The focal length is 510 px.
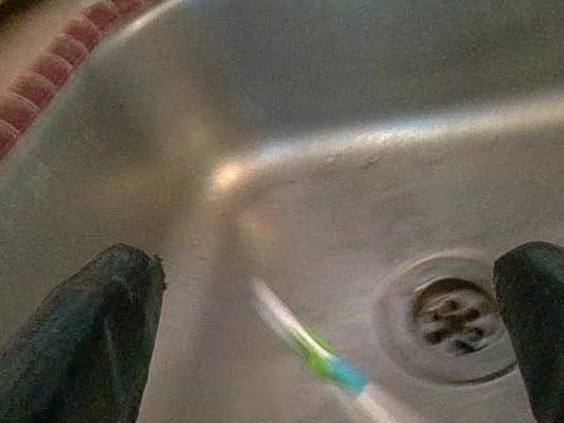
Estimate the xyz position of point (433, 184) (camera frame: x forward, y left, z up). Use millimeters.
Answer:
(330, -99, 18)

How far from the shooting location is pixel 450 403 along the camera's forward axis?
0.24m

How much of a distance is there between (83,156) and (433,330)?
0.716ft

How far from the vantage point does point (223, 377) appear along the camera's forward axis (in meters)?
0.29

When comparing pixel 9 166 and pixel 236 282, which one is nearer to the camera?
pixel 9 166

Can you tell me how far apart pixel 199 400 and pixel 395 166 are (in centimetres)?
19.6

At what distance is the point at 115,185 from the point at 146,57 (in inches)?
3.19

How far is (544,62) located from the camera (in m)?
0.29

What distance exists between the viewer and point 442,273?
291 mm

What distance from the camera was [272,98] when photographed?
34.5 cm

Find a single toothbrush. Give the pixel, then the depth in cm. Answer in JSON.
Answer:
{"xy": [322, 360], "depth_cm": 28.2}

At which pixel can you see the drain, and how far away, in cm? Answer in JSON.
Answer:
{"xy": [451, 314], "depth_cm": 27.5}

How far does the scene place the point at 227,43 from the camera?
0.32 metres

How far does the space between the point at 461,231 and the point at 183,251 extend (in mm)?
181

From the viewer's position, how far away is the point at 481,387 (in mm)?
245

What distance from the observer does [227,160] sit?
1.205 feet

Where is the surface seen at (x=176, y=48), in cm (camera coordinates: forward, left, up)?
(31.9, 6.5, 10.1)

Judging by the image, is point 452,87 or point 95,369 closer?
point 95,369
